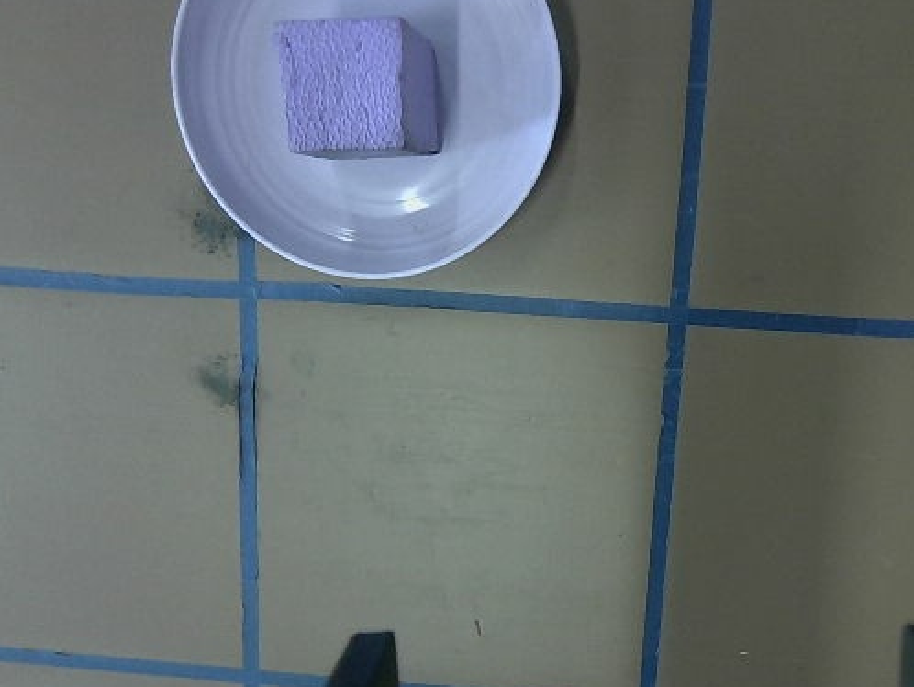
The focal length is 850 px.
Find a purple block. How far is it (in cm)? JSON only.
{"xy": [358, 76], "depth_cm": 38.8}
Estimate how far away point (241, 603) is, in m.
0.509
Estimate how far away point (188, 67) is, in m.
0.435
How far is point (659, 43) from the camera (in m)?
0.442
